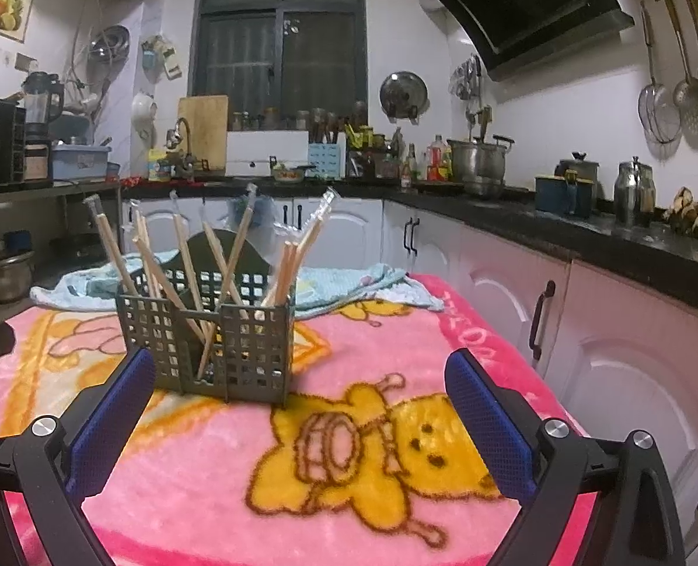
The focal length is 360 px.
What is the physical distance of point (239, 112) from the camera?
6.449ft

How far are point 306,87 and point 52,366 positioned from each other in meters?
2.154

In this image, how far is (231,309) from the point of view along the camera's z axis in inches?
12.00

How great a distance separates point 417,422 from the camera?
12.60 inches

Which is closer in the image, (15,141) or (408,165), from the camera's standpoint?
(15,141)

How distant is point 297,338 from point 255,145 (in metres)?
1.794

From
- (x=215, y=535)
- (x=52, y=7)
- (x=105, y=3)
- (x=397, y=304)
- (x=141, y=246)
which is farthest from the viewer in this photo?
(x=105, y=3)

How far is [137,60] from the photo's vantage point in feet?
4.847

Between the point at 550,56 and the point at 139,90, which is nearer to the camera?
the point at 550,56

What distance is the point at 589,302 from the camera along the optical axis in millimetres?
402

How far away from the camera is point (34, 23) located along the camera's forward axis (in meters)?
0.798

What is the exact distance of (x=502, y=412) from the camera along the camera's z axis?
0.082 meters

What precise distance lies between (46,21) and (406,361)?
2009 millimetres

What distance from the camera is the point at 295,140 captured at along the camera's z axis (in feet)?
6.502

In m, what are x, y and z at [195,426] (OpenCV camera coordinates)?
(-0.134, 0.134, 0.286)

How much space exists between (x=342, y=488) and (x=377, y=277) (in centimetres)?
52.3

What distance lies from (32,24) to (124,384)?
1.906 meters

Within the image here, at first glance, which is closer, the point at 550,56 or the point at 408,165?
the point at 550,56

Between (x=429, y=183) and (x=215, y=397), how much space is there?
1082 mm

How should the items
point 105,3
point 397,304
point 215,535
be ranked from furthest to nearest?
point 105,3 → point 397,304 → point 215,535

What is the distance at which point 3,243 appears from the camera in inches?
29.90

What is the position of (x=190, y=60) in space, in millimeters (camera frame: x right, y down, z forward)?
(-957, -1392, 1763)

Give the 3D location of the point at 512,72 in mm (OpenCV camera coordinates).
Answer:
(754, -889, 1260)
